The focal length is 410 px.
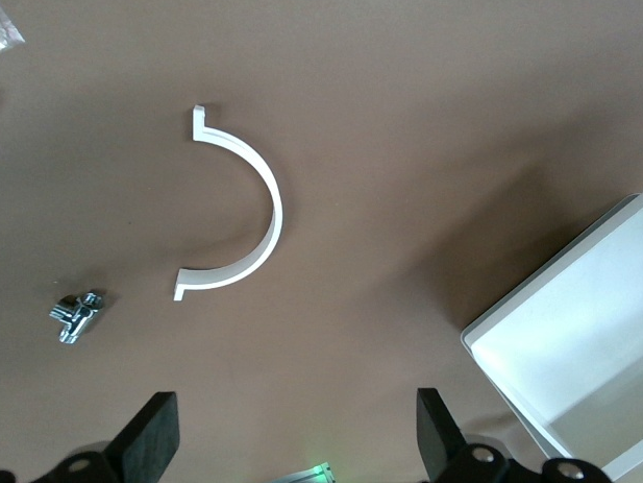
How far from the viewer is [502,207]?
46.1 cm

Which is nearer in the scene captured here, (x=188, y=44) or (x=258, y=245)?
(x=188, y=44)

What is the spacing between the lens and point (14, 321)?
41.4 centimetres

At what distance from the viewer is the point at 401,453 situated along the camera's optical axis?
0.648 meters

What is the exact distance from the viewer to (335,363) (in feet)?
1.728

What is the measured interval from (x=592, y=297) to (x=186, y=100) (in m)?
0.484

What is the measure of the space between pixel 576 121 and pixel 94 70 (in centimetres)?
46.7

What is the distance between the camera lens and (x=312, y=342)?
1.650ft

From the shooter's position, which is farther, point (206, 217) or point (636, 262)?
point (636, 262)

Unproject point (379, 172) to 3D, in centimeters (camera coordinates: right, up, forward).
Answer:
(6.0, 7.0, 41.3)

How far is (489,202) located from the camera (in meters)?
0.454

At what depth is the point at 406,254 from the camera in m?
0.466

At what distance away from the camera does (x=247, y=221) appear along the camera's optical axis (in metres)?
0.411

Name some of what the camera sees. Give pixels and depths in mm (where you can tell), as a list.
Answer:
- drawer (583, 344): 448 mm
- white half ring (276, 210)

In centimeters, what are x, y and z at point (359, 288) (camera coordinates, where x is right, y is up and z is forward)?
(4.4, -5.5, 47.7)

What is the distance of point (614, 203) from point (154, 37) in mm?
533

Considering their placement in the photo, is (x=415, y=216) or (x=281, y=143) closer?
(x=281, y=143)

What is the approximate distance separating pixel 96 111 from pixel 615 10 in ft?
1.580
